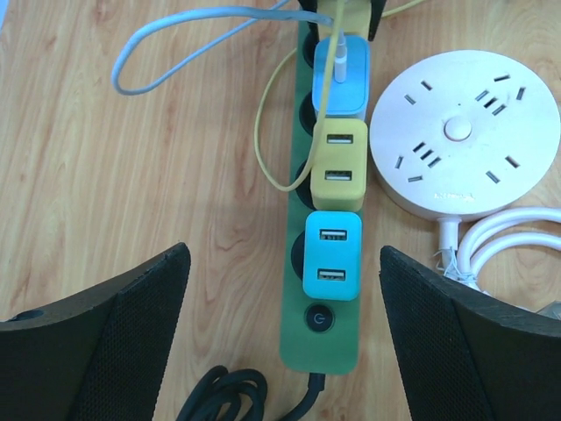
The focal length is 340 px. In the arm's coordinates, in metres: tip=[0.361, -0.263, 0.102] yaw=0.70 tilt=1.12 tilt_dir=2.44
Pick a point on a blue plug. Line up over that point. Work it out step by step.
Blue plug: pixel (334, 232)
Where the gripper would land: (301, 264)
Offset right in the picture ~ 0.020 m
Offset up in the picture ~ 0.012 m
Picture right, in the arm's axes = (cos(yaw), sin(yaw)) = (cos(0.70), sin(0.70)) = (0.765, 0.644)
Picture up, in the arm's axes = (-sin(yaw), cos(yaw)) = (-0.644, 0.765)
Move = offset right * picture right + offset up * picture up = 0.020 * (0.765, 0.644) + 0.012 * (-0.644, 0.765) = (0.008, 0.022) m
New position = tip + move = (0.361, -0.263) + (0.008, 0.022) = (0.369, -0.241) m
Distance to move = sqrt(0.008**2 + 0.022**2) = 0.023 m
Lined up before the move (within 0.02 m)? 0.023 >= 0.02, so no
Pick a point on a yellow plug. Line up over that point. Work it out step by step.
Yellow plug: pixel (337, 183)
Where the gripper would land: (301, 264)
Offset right in the picture ~ 0.022 m
Offset up in the picture ~ 0.035 m
Picture right, in the arm's axes = (cos(yaw), sin(yaw)) = (cos(0.70), sin(0.70)) = (0.765, 0.644)
Picture up, in the arm's axes = (-sin(yaw), cos(yaw)) = (-0.644, 0.765)
Move = offset right * picture right + offset up * picture up = 0.022 * (0.765, 0.644) + 0.035 * (-0.644, 0.765) = (-0.006, 0.041) m
New position = tip + move = (0.361, -0.263) + (-0.006, 0.041) = (0.355, -0.222) m
Distance to move = sqrt((-0.006)**2 + 0.041**2) = 0.041 m
Lined up before the move (within 0.02 m)? 0.041 >= 0.02, so no
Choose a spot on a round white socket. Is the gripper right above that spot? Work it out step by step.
Round white socket: pixel (466, 124)
Where the gripper would land: (301, 264)
Offset right in the picture ~ 0.088 m
Offset up in the picture ~ 0.078 m
Picture right, in the arm's axes = (cos(yaw), sin(yaw)) = (cos(0.70), sin(0.70)) = (0.765, 0.644)
Picture up, in the arm's axes = (-sin(yaw), cos(yaw)) = (-0.644, 0.765)
Move = offset right * picture right + offset up * picture up = 0.088 * (0.765, 0.644) + 0.078 * (-0.644, 0.765) = (0.017, 0.116) m
New position = tip + move = (0.361, -0.263) + (0.017, 0.116) = (0.378, -0.147) m
Distance to move = sqrt(0.017**2 + 0.116**2) = 0.117 m
Lined up (within 0.02 m)? 0.117 >= 0.02, so no
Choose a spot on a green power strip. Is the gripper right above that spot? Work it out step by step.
Green power strip: pixel (308, 351)
Where the gripper would land: (301, 264)
Offset right in the picture ~ 0.000 m
Offset up in the picture ~ -0.044 m
Picture right, in the arm's axes = (cos(yaw), sin(yaw)) = (cos(0.70), sin(0.70)) = (0.765, 0.644)
Picture up, in the arm's axes = (-sin(yaw), cos(yaw)) = (-0.644, 0.765)
Move = offset right * picture right + offset up * picture up = 0.000 * (0.765, 0.644) + (-0.044) * (-0.644, 0.765) = (0.028, -0.034) m
New position = tip + move = (0.361, -0.263) + (0.028, -0.034) = (0.389, -0.297) m
Distance to move = sqrt(0.028**2 + (-0.034)**2) = 0.044 m
Lined up (within 0.02 m)? 0.044 >= 0.02, so no
